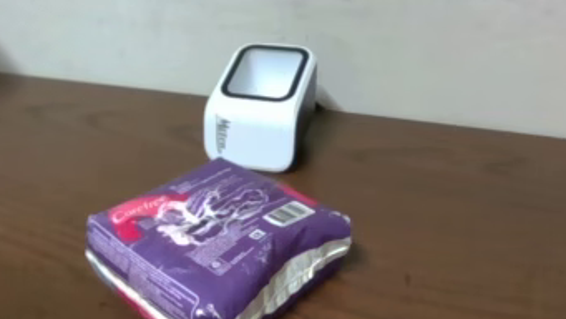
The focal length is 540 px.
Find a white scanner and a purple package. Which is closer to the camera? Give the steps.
White scanner: pixel (261, 100), depth ~ 48.4 cm
Purple package: pixel (214, 248), depth ~ 30.7 cm
Comparison: 30.7 < 48.4
Answer: purple package
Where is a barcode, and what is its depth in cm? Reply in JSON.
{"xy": [291, 211], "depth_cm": 33.9}
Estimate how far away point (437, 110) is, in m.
0.587
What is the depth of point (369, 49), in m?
0.579
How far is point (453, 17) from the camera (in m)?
0.535
